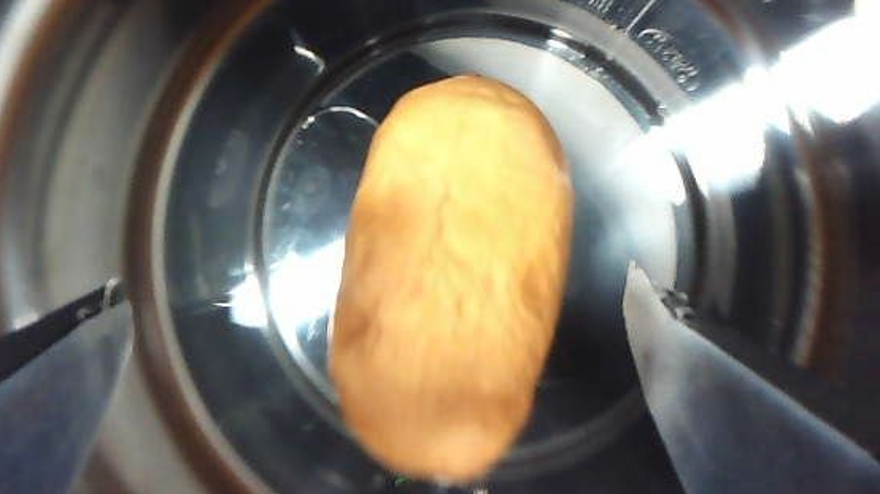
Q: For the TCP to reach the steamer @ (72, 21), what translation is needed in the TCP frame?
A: Shift 6.2 centimetres left, 4.7 centimetres up and 2.8 centimetres forward.
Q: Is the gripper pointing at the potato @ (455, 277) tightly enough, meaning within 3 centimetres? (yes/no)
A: yes
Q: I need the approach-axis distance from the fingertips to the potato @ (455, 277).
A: About 1.6 centimetres along the axis.
